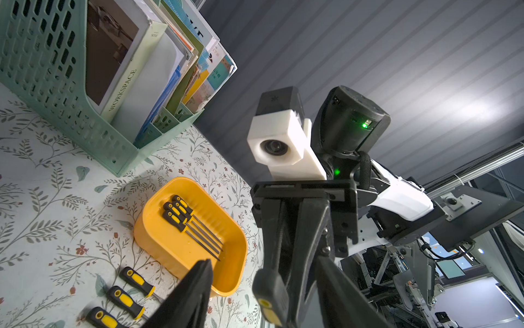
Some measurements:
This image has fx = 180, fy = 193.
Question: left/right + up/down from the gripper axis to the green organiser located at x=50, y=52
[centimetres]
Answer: You'd move 31.4 cm left and 10.3 cm up.

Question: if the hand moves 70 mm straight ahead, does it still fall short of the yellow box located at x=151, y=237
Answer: Yes

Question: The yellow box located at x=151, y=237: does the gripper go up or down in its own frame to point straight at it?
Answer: Go down.

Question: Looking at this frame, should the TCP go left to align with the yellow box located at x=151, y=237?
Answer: Yes

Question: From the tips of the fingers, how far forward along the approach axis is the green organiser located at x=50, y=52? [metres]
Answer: Around 0.250 m to go.

